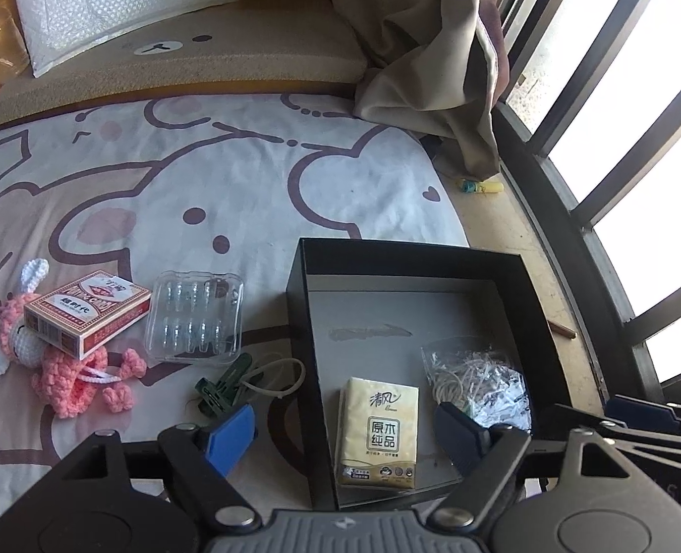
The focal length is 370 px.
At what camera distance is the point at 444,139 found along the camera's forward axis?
52.7 cm

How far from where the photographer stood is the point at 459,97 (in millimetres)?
412

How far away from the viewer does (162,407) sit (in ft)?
0.74

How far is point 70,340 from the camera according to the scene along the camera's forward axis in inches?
6.93

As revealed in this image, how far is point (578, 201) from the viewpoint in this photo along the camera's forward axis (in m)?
0.40

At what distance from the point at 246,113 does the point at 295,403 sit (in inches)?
13.98

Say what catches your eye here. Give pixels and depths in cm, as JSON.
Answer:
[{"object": "tan bear-face cushion", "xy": [206, 61], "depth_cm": 38.6}, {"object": "bed", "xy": [226, 199], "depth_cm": 33.8}]

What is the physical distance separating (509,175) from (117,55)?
1.894 feet

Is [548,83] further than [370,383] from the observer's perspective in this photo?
Yes

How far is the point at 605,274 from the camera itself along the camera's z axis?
0.33 m

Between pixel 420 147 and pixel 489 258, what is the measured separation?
0.774 ft

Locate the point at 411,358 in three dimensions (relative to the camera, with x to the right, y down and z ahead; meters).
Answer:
(0.057, 0.066, 0.291)

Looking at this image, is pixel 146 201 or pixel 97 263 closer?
pixel 97 263

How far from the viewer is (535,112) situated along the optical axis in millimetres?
524

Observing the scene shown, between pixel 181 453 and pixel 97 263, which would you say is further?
pixel 97 263

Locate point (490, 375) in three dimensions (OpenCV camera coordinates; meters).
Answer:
(0.118, 0.075, 0.266)

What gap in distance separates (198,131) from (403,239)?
0.866 feet

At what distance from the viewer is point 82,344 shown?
0.18m
